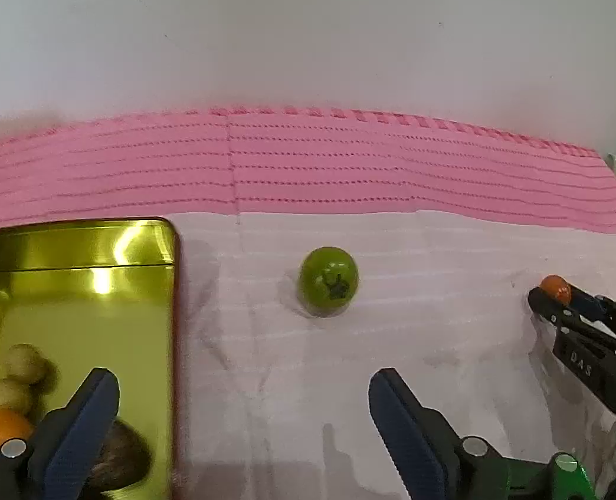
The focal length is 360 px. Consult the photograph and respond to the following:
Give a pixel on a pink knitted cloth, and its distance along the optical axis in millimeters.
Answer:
[305,163], 319 millimeters

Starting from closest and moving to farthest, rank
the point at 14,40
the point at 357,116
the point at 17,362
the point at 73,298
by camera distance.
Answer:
the point at 17,362 → the point at 73,298 → the point at 14,40 → the point at 357,116

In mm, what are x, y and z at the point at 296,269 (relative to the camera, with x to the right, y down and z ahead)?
(-8, 13, 244)

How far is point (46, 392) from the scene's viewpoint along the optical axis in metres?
0.160

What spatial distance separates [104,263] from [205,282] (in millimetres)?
70

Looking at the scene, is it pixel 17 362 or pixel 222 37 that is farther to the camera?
pixel 222 37

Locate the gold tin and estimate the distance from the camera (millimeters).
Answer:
[58,251], 194 millimeters

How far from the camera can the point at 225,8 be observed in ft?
0.894

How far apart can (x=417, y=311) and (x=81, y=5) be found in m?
0.376

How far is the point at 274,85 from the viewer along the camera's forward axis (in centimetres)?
34.5

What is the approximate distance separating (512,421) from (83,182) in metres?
0.380

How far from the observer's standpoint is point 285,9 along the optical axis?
28.6 centimetres

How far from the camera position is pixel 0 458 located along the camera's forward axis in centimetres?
4.8

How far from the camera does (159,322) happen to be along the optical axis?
0.664ft

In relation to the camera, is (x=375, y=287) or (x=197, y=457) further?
(x=375, y=287)

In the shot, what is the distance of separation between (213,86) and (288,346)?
10.46 inches

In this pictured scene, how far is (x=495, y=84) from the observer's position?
0.380 metres

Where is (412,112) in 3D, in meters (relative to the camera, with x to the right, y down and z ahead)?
(0.128, -0.161, 0.400)

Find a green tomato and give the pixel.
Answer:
(327, 280)

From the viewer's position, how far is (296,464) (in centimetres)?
16.7
